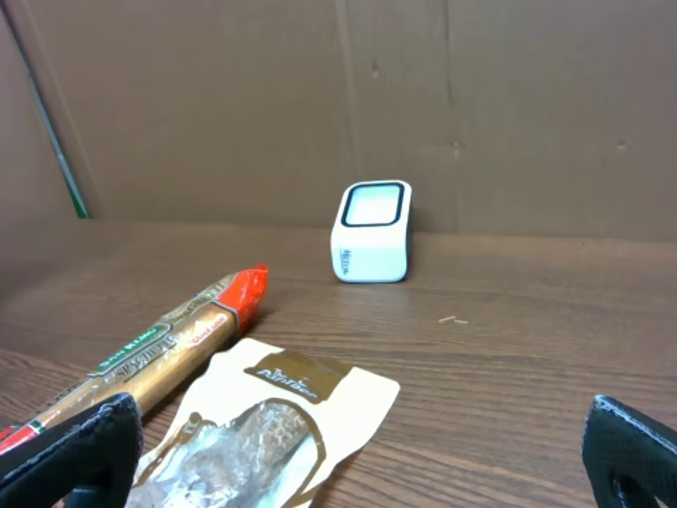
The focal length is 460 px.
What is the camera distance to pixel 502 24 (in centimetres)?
50.7

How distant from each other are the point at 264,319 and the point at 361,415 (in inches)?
8.00

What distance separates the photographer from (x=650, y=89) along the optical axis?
1.535 feet

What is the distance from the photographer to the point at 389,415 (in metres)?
0.346

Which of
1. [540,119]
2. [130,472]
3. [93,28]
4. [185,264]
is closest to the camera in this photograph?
[130,472]

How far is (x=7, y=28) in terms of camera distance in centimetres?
94.5

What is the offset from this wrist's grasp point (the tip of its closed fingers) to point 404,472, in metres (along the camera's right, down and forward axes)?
(0.039, 0.109, 0.205)

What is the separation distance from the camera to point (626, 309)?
41.5cm

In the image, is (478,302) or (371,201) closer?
(478,302)

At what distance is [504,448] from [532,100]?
15.79 inches

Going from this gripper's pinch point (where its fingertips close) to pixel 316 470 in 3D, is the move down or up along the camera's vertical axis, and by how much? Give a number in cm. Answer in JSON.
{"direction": "down", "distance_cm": 10.2}

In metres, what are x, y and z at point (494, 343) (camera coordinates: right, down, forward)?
(0.140, 0.080, 0.404)

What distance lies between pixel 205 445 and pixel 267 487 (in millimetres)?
65

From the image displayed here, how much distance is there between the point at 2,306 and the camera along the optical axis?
64.5 centimetres

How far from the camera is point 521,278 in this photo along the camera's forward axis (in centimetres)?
49.6

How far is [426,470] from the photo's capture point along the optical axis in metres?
0.298

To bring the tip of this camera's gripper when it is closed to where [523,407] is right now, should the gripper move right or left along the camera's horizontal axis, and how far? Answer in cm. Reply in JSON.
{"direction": "right", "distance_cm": 13.3}

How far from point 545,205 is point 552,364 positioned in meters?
0.271

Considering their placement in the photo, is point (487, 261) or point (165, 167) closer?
point (487, 261)

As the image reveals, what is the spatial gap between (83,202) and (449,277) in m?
0.893

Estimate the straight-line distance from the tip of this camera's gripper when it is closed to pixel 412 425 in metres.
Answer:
0.260

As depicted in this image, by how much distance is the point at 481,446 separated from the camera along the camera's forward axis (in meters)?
0.306

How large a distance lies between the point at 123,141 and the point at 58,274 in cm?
30.8

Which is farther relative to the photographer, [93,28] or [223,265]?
[93,28]

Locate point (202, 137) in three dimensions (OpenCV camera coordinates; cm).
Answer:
(-23.2, -20.0, 79.5)

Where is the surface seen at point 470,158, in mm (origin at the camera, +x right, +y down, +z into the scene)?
(173, -124, 589)

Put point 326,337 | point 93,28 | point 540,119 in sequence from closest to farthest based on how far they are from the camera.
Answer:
point 326,337, point 540,119, point 93,28
